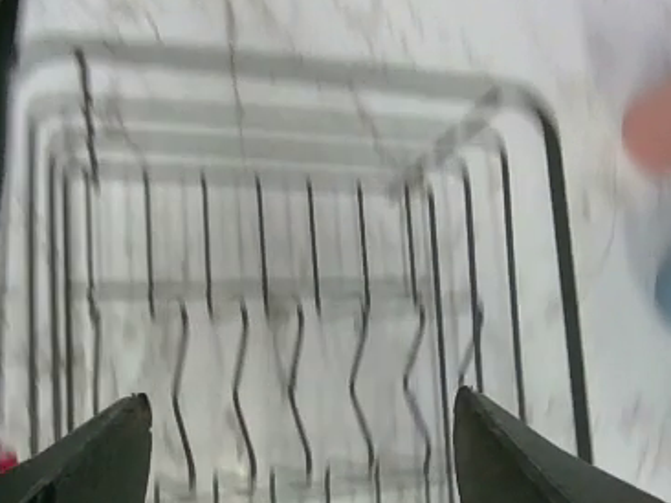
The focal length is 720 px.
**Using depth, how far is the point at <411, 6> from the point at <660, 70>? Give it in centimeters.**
~20.9 cm.

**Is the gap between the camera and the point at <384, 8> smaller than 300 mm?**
No.

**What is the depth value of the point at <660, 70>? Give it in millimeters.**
~557 mm.

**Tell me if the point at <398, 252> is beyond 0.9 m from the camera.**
No.

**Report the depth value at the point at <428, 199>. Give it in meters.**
~0.459 m.

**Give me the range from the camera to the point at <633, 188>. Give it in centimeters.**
~52.5 cm.

